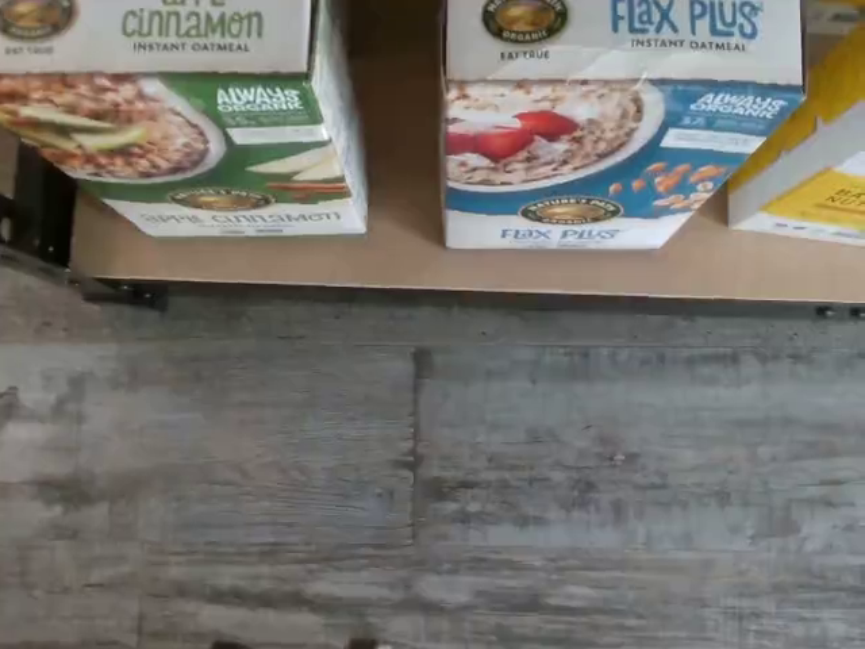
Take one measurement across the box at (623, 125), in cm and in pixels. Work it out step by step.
True span ≈ 12.2 cm
Edges: (445, 125), (779, 125)
Apparent span = 779 - 445 = 334 px
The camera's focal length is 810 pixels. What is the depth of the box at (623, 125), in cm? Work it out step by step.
Distance from the camera = focal length * true span / apparent span = 810 * 12.2 / 334 = 29.6 cm
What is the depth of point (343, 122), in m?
0.36
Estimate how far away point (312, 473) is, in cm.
54.5
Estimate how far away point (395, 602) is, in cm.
53.6
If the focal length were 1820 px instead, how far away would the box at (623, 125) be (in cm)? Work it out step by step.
Distance from the camera = focal length * true span / apparent span = 1820 * 12.2 / 334 = 66.5 cm
